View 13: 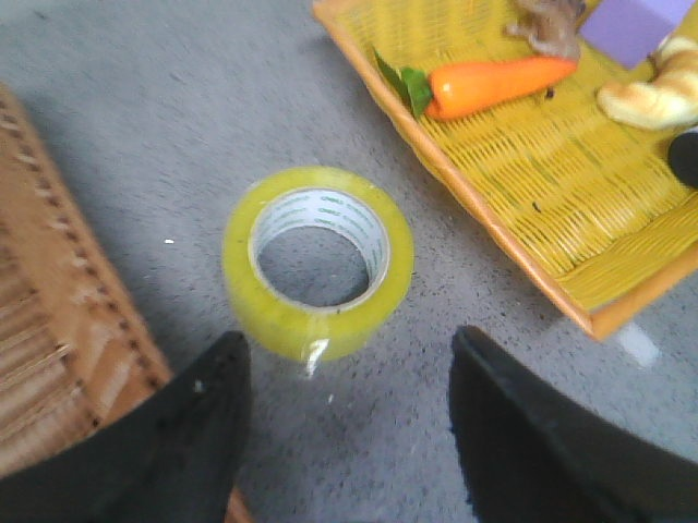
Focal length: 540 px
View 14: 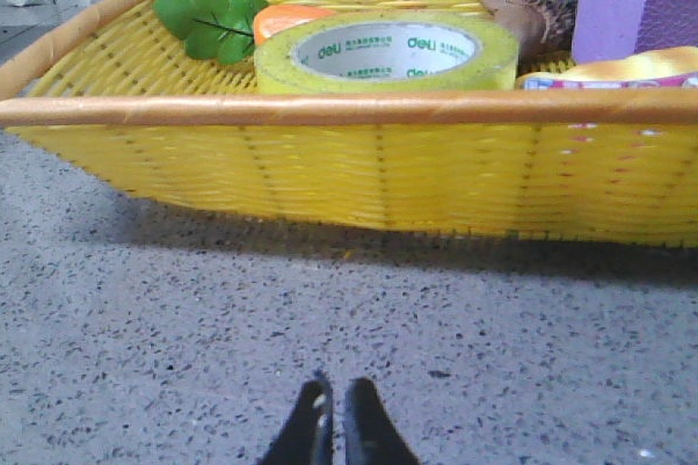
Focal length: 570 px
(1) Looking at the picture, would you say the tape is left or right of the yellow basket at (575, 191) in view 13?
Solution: left
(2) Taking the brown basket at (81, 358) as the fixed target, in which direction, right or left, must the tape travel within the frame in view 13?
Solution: left
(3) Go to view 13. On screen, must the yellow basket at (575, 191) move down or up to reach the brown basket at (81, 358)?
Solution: down
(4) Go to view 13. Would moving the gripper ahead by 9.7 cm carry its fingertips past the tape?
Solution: No.
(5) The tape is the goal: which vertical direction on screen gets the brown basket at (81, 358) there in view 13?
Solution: up
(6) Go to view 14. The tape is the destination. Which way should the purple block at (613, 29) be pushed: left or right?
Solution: left
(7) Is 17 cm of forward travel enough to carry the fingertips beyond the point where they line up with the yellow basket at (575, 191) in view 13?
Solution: No.
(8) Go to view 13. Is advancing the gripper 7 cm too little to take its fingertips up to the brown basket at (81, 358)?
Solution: Yes.
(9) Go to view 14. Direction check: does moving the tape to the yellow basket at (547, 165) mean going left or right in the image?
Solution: right
